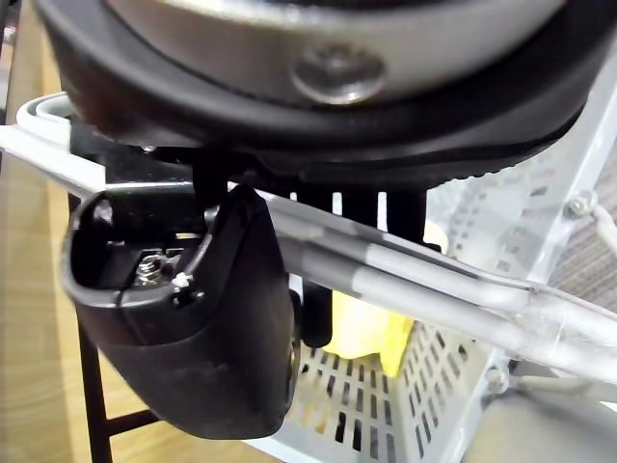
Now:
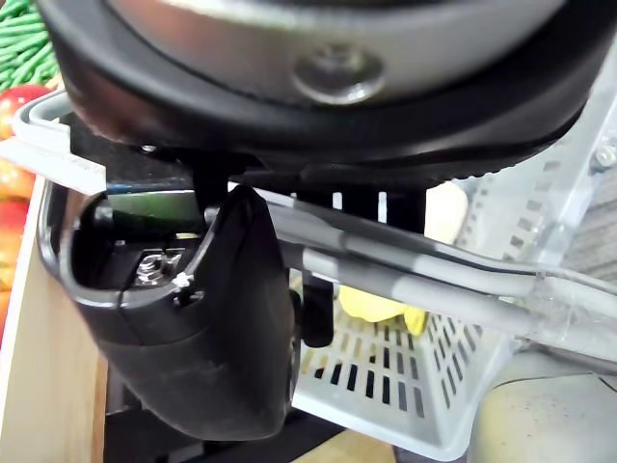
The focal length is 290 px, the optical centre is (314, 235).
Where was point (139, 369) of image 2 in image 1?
on the gripper
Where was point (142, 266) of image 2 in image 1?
on the gripper
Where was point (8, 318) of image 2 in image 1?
out of view
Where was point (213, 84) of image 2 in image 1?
on the gripper
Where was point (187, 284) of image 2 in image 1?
on the gripper
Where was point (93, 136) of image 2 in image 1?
on the gripper
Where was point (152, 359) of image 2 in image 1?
on the gripper
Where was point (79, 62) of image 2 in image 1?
on the gripper
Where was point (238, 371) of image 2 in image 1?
on the gripper
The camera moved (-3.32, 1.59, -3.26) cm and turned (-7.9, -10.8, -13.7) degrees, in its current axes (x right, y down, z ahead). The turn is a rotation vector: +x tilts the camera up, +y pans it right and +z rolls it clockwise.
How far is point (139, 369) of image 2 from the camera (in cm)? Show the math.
In image 1: it moves with the camera, so can't triangulate
Depth by eye ≈ 5.3 cm
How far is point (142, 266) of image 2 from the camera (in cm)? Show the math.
In image 1: it moves with the camera, so can't triangulate
Depth by eye ≈ 5.2 cm
